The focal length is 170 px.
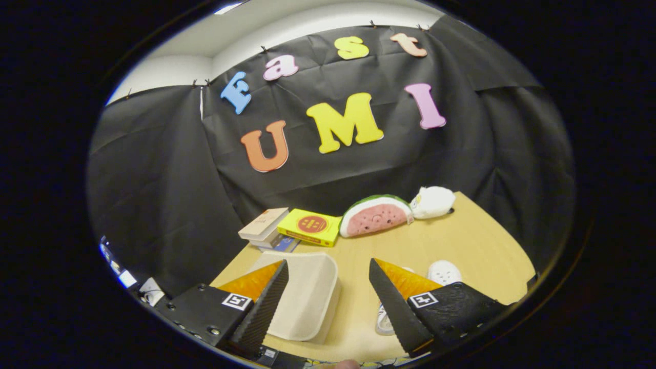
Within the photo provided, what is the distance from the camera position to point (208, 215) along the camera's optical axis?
2.713ft

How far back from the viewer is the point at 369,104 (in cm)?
75.5

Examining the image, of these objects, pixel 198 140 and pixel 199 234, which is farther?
pixel 198 140

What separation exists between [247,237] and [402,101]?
3.597 feet

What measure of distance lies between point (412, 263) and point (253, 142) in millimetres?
1087

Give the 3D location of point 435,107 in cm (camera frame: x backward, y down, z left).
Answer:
(-66.8, -50.9, -56.8)

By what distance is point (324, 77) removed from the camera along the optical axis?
2.425 feet

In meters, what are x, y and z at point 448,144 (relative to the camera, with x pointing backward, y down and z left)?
(-0.724, -0.276, -0.643)

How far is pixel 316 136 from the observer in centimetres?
86.3

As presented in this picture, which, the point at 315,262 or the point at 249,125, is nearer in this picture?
the point at 315,262

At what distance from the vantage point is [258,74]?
2.560 ft

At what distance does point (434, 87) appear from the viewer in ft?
2.036

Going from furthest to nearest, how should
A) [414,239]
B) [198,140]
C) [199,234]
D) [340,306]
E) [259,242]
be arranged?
[198,140] > [199,234] > [259,242] > [414,239] > [340,306]

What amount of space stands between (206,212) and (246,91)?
3.194 ft

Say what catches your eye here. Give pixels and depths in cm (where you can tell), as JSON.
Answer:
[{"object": "watermelon-slice plush", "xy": [375, 215], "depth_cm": 60.4}, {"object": "wooden table", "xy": [476, 241]}, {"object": "white plush", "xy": [433, 201], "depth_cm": 54.9}, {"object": "white shoe", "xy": [444, 271]}, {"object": "yellow box", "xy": [310, 226], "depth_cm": 66.4}, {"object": "cream storage box", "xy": [307, 298]}]

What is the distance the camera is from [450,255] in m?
0.351

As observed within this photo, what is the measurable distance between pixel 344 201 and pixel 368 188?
0.525ft

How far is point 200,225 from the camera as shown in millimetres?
747
